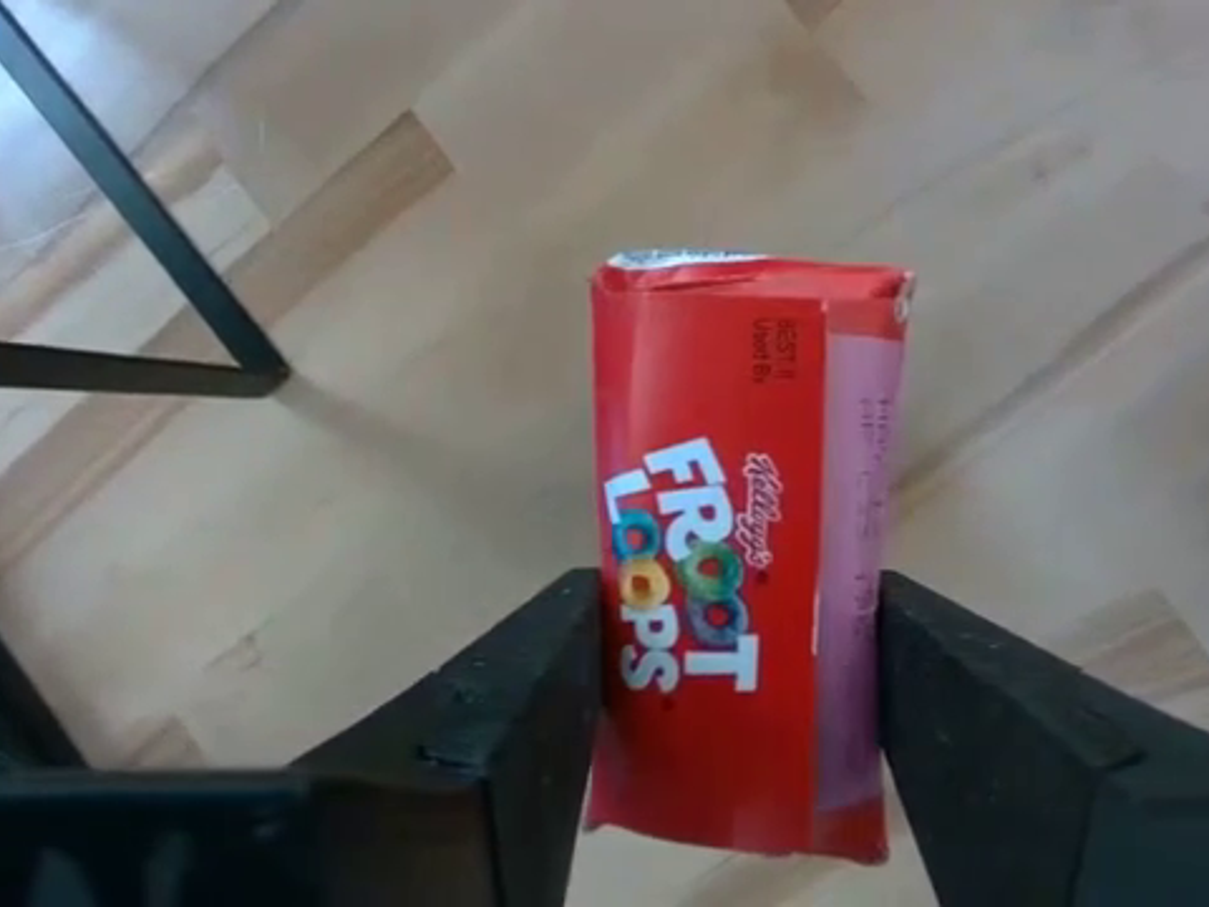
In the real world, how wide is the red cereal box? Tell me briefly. The red cereal box is approximately 32 mm in width.
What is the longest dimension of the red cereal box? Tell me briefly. The longest side of the red cereal box is approximately 69 mm.
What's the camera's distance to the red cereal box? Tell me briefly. Along the camera's viewing axis, the red cereal box is 92 mm out.
